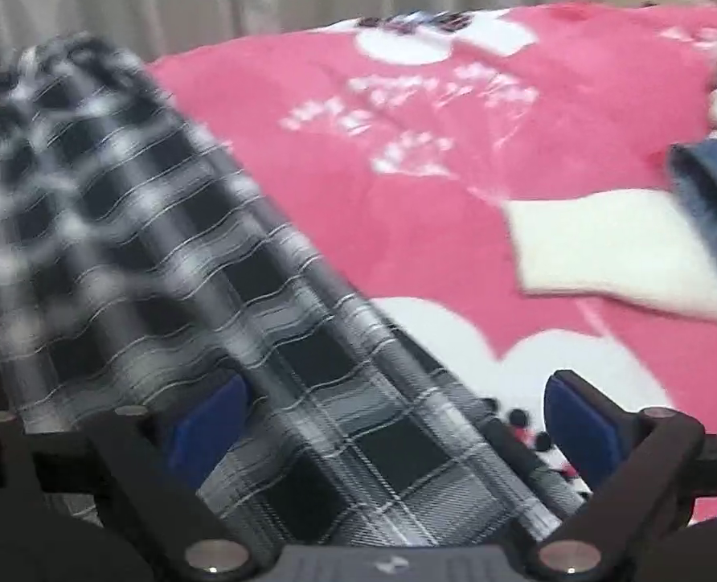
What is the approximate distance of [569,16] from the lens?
0.530 m

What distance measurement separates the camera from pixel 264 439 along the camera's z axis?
0.218 meters

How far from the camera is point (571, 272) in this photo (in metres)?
0.279

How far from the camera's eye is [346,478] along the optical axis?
0.202 meters

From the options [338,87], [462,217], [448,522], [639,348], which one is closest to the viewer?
[448,522]

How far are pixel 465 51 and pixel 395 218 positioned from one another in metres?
0.229

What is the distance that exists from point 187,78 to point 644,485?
479 millimetres

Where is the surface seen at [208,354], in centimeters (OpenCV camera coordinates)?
(-6.5, 2.7, 25.2)

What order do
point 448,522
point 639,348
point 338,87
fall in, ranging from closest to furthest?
1. point 448,522
2. point 639,348
3. point 338,87

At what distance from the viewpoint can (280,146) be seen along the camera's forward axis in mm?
378

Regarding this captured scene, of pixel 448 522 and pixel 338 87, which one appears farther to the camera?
pixel 338 87

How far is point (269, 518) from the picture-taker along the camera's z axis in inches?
7.69

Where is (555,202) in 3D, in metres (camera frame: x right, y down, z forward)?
(0.110, -0.049, 0.320)

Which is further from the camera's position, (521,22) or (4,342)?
(521,22)

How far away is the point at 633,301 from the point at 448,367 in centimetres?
9.8

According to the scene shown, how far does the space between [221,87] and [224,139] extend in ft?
0.268

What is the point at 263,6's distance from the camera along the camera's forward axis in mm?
1254

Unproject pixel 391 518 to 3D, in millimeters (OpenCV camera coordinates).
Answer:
(10, 75, 188)

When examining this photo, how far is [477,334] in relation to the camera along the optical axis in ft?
0.849

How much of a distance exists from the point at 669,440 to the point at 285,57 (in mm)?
464

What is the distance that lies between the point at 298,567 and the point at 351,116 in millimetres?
372

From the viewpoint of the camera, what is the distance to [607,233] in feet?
0.976

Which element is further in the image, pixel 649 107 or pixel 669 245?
pixel 649 107
